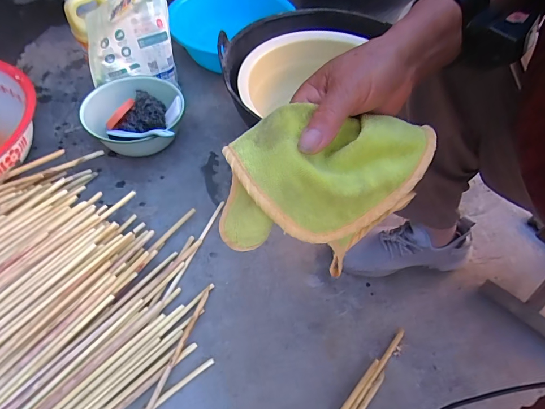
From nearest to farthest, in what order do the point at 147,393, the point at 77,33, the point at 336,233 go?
the point at 336,233 < the point at 147,393 < the point at 77,33

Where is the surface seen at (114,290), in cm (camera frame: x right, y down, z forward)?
(-24.6, 13.4, 55.4)

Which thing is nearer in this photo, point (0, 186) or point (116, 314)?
point (116, 314)

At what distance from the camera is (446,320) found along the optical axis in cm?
59.4

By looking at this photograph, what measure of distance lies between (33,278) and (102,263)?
0.09m

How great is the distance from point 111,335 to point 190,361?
12.5cm

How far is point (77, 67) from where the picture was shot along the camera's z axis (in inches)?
35.05

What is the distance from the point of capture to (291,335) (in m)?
0.57

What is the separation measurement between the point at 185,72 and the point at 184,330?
620 millimetres

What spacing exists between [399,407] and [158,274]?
0.42 metres

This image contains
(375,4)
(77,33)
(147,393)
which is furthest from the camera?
(375,4)

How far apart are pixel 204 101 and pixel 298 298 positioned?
52.2 centimetres

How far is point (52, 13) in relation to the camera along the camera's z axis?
1010 mm

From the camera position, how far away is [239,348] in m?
0.56

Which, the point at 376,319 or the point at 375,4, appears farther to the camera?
the point at 375,4

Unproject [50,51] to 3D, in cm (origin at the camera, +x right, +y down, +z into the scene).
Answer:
(-57.4, -39.7, 92.3)

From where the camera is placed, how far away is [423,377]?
541mm

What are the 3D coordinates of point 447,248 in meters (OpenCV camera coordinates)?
(0.287, 0.072, 0.584)

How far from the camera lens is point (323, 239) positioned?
257 mm

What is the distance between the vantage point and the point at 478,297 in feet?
2.00

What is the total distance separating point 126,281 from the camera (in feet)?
1.87

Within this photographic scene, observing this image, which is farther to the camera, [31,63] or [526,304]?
[31,63]

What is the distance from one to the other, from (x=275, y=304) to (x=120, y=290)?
0.816 feet
